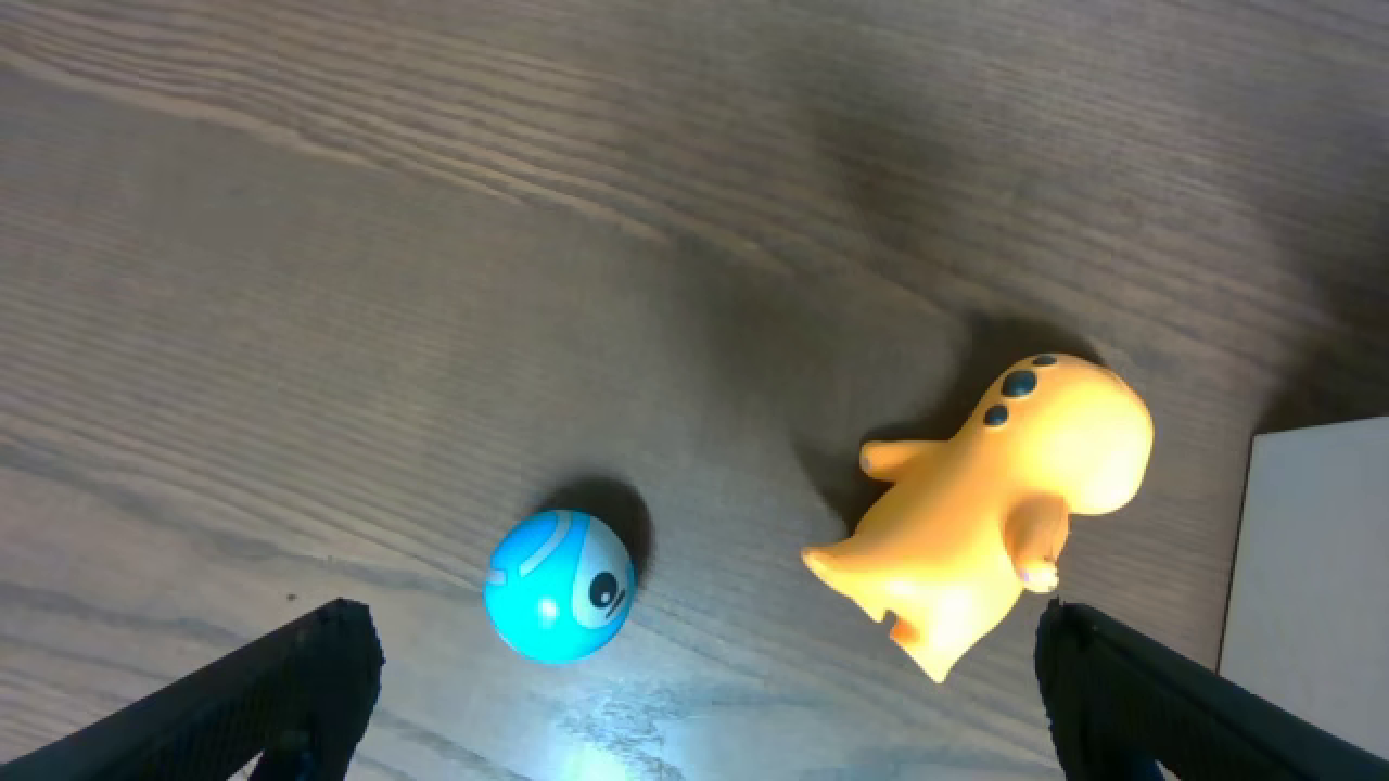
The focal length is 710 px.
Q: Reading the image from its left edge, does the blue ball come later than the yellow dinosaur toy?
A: No
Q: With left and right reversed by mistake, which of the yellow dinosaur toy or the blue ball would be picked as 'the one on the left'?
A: The yellow dinosaur toy
